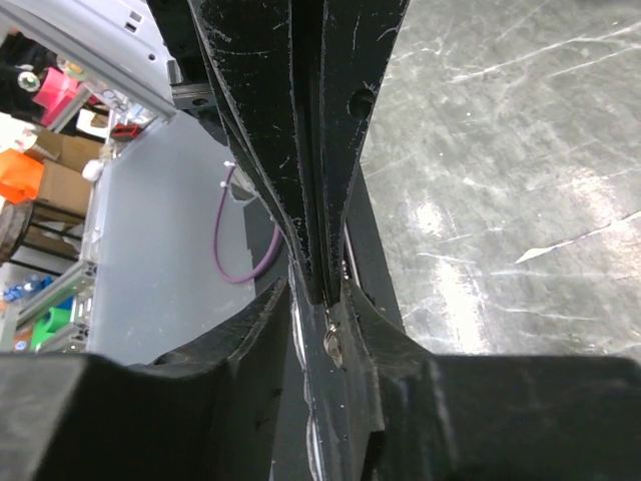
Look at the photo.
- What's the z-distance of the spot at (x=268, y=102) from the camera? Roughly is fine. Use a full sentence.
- The spot at (x=268, y=102) lies at roughly 10 cm from the camera.
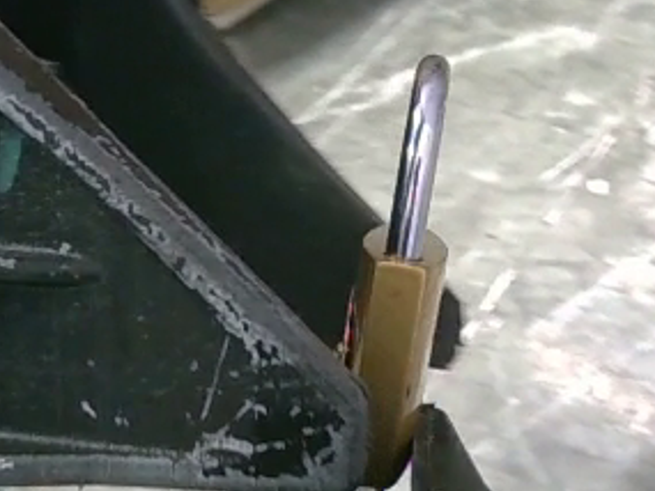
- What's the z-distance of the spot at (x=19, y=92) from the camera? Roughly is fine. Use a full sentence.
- The spot at (x=19, y=92) lies at roughly 10 cm from the camera.
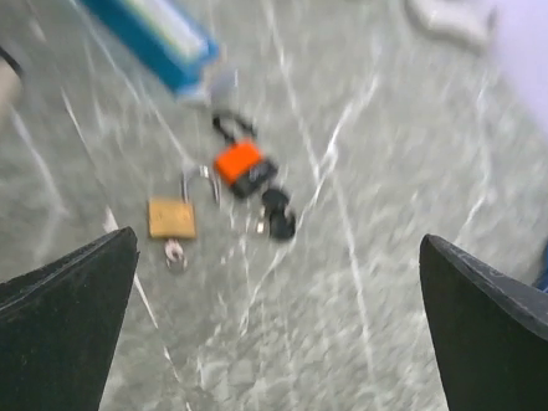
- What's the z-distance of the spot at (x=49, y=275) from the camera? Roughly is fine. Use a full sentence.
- The spot at (x=49, y=275) lies at roughly 11 cm from the camera.
